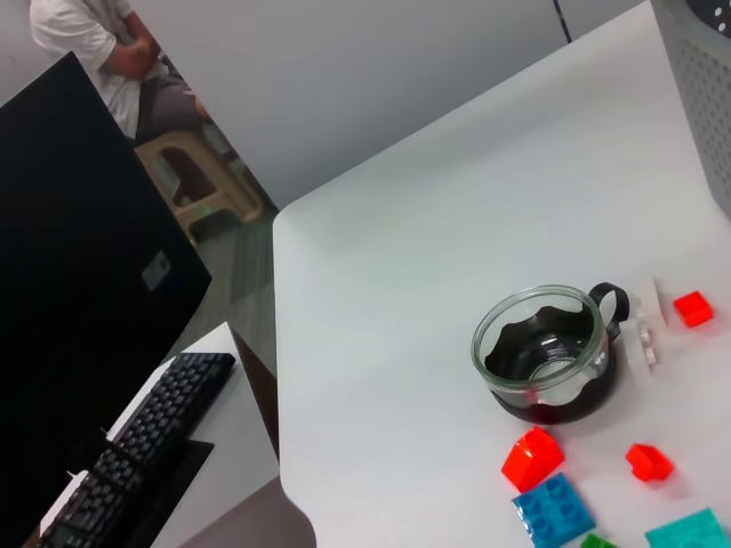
Estimate the red block near (533, 457)'s real width, not how big it looks in the image.
(a) 0.023 metres
(b) 0.046 metres
(c) 0.096 metres
(d) 0.197 metres

(a) 0.023 metres

